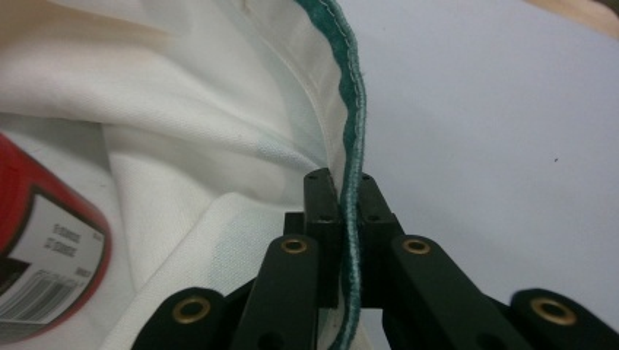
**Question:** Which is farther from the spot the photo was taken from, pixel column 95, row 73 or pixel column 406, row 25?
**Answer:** pixel column 406, row 25

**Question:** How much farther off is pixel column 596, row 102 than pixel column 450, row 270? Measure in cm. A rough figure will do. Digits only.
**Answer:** 16

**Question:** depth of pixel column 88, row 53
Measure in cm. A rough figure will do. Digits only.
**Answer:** 16

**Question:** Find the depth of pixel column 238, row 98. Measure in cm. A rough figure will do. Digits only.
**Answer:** 17

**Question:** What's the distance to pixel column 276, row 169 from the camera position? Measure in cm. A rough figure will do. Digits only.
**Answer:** 16

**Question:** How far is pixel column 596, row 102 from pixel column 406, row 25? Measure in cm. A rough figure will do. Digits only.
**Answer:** 15

